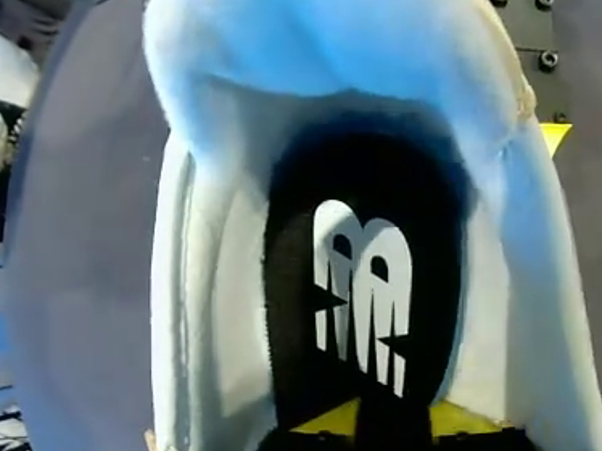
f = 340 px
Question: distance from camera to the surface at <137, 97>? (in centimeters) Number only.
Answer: 20.4

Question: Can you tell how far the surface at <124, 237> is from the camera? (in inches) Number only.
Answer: 7.3

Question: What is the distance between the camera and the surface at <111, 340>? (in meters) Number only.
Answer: 0.181

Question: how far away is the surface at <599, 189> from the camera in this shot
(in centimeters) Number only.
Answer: 10.4

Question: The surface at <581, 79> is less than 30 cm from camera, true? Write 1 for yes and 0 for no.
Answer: 1

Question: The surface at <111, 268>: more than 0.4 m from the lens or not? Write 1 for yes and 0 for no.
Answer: 0

